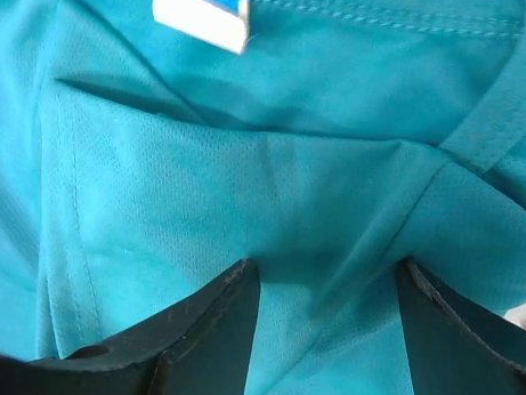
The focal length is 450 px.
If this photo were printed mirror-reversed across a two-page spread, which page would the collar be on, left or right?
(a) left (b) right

(a) left

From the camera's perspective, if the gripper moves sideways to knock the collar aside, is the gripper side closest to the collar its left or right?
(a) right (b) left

(a) right

